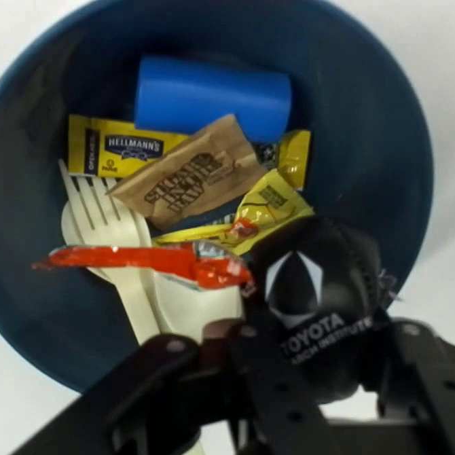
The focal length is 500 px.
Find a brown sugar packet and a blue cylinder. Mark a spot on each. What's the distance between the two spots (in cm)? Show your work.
Brown sugar packet: pixel (190, 174), depth ≈ 20.4 cm
Blue cylinder: pixel (214, 95), depth ≈ 19.1 cm
Difference in the image plane ≈ 3.0 cm
Depth difference = 20.4 − 19.1 = 1.3 cm
Distance = √(difference in the image plane² + depth difference²) = √(3.0² + 1.3²) = 3.3 cm
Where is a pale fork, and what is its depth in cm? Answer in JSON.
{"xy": [116, 234], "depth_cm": 21.2}
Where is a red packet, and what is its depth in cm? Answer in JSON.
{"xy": [155, 259], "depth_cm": 17.5}
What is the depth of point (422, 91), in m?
0.238
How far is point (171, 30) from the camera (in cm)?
18.2
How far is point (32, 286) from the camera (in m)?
0.201
